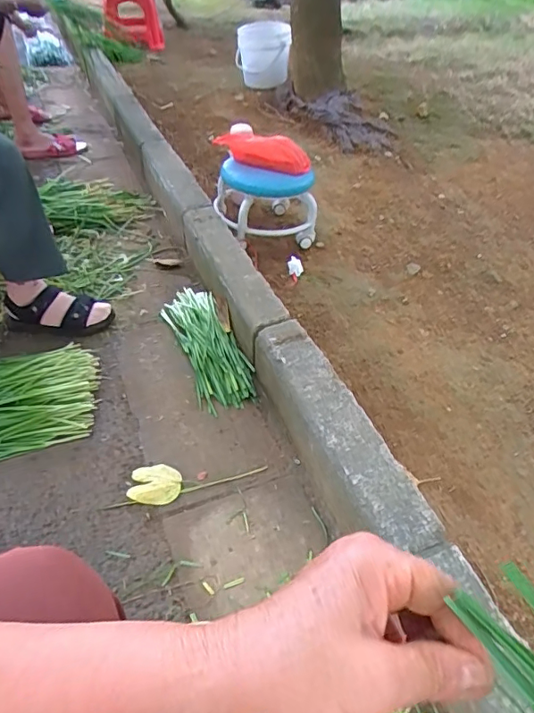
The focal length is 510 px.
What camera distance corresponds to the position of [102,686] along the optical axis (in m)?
0.204

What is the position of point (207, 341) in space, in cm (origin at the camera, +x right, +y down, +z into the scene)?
(-12.5, -3.1, 108.0)

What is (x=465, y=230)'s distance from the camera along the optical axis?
1500 millimetres

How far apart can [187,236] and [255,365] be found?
0.463 m

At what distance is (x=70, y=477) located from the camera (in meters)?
0.875

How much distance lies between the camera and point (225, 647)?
8.02 inches

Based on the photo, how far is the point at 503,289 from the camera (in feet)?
4.244

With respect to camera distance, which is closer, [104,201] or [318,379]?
[318,379]

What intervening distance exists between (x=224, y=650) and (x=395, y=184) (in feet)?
5.626

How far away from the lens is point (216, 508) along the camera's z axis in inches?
33.25

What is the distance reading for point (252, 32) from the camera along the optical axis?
193.4 centimetres

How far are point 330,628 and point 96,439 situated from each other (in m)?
0.814

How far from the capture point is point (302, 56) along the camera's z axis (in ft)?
6.063

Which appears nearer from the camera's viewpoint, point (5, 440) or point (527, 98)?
point (5, 440)

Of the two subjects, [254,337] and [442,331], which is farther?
[442,331]

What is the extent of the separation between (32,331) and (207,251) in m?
0.428

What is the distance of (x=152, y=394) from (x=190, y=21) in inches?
88.78

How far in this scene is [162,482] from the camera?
2.840ft

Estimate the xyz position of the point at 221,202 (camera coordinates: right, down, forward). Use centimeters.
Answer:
(-12.6, -43.2, 143.7)

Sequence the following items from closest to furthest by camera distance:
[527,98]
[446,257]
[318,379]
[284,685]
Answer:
[284,685] < [318,379] < [446,257] < [527,98]

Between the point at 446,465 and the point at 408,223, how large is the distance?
853mm

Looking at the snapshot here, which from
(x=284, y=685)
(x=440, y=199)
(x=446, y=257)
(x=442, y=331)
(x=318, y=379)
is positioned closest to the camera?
(x=284, y=685)

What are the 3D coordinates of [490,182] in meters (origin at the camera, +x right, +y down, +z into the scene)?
(0.758, -0.589, 1.738)
